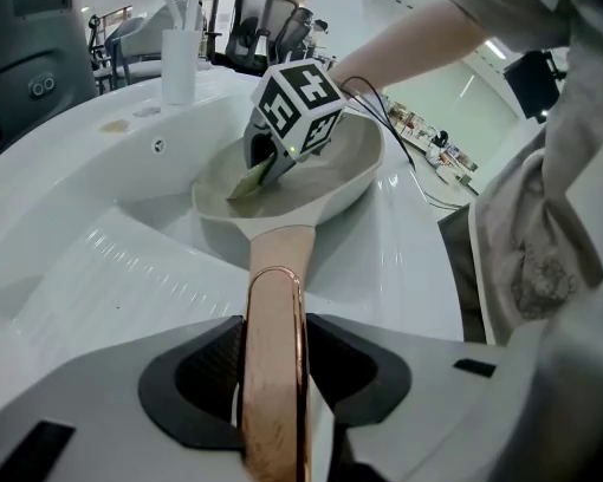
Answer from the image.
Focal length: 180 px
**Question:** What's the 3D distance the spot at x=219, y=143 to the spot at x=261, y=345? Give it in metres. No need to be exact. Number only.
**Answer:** 0.36

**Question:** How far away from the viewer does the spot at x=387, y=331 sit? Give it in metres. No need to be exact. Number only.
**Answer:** 0.11

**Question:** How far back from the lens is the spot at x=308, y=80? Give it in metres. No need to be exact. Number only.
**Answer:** 0.14

